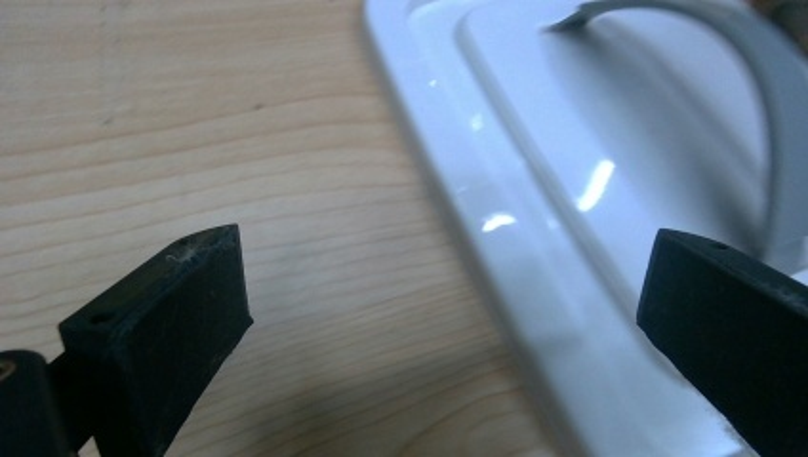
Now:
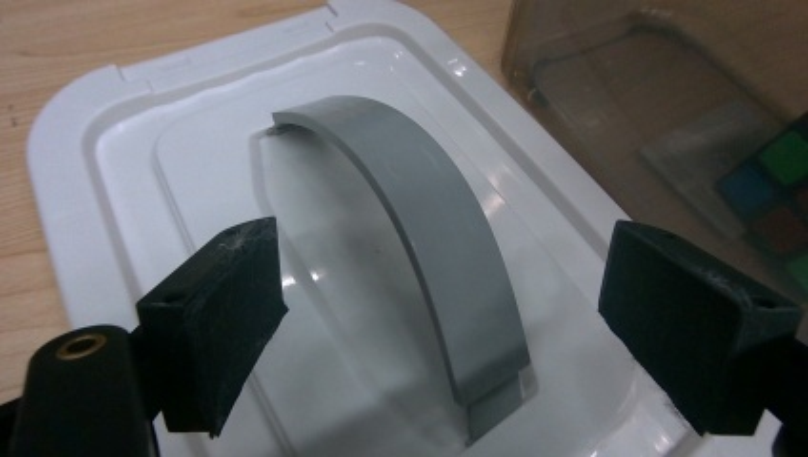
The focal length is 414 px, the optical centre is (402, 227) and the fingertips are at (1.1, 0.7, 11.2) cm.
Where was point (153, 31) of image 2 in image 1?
out of view
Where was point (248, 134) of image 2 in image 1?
[537, 26]
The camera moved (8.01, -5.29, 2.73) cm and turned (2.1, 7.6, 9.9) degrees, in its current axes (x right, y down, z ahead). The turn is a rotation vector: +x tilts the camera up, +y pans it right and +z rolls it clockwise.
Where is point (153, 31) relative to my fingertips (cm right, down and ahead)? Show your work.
In image 1: out of view, so can't triangulate
Estimated depth ≈ 18.8 cm
Right of the camera = (x - centre x) * depth / focal length = (153 - 402) * 18.8 / 414 = -11.3 cm
Down from the camera = (y - centre y) * depth / focal length = (31 - 227) * 18.8 / 414 = -8.9 cm
From the fingertips = (right, down, depth) - fingertips = (-11.3, -8.9, 18.8) - (1.1, 0.7, 11.2) = (-12.4, -9.6, 7.6) cm
Would closing now pinch that exact spot? no
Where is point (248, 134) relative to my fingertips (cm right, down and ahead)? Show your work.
In image 1: (537, 26)
Lens distortion: small
With the camera's turn undone = (537, 26) rotated by (-2.1, -7.6, -9.9) degrees = (444, 35)
Shift in x = 444 - 248 = 196 px
Pixels from centre = 444 - 402 = 42 px
Depth = (focal length * move right - pixels from centre * move ahead) / shift = (414 * 8.01 - 42 * 2.73) / 196 = (3316.14 - 114.66) / 196 = 3201.48 / 196 = 16.3 cm
Right of the camera = (x - centre x) * depth / focal length = (248 - 402) * 16.3 / 414 = -6.1 cm
Down from the camera = (y - centre y) * depth / focal length = (134 - 227) * 16.3 / 414 = -3.7 cm
From the fingertips = (right, down, depth) - fingertips = (-6.1, -3.7, 16.3) - (1.1, 0.7, 11.2) = (-7.2, -4.4, 5.1) cm
Would closing now pinch that exact spot? no
